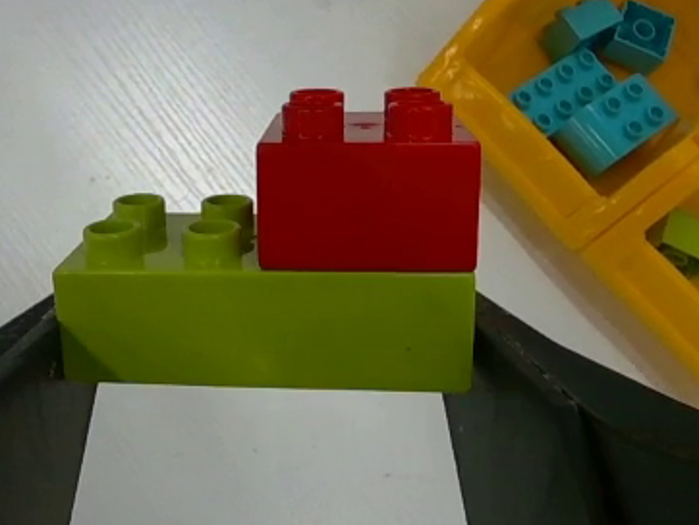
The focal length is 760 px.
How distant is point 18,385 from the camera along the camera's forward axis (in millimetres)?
99

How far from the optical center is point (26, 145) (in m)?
0.376

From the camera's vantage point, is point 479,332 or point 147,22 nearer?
point 479,332

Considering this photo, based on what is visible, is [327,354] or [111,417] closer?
[327,354]

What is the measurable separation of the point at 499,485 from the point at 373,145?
0.050 m

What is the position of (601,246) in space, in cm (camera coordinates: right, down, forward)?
(12.0, -0.9, 38.0)

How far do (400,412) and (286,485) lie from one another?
0.064 m

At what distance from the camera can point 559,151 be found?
382mm

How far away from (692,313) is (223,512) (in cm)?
23.4

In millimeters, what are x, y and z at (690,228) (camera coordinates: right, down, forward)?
(167, -18, 394)

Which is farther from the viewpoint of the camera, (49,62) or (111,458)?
(49,62)

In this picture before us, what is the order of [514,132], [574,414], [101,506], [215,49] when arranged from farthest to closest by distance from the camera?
[215,49] → [514,132] → [101,506] → [574,414]

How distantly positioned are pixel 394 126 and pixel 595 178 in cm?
33.3

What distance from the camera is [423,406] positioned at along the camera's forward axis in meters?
0.380

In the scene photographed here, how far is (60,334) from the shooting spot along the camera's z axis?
11.8cm

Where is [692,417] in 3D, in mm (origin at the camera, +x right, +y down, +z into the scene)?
(36, 16, 87)

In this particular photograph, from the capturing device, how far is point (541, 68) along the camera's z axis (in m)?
0.445

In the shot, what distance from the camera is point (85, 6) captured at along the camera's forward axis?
0.405m

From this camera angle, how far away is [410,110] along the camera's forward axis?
114 millimetres

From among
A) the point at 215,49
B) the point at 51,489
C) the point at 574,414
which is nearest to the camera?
the point at 574,414

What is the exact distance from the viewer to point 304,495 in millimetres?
358

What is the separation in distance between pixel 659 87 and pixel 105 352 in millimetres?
420

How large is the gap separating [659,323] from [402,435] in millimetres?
133
